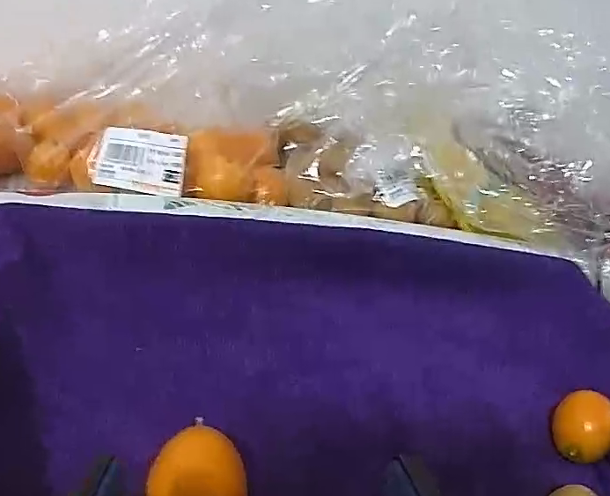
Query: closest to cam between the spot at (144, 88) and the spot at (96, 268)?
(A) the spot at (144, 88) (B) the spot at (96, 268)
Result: B
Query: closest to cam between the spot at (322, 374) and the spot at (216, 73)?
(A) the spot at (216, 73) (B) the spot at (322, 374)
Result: B
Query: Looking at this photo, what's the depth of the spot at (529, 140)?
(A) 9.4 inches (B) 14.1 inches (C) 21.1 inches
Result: B
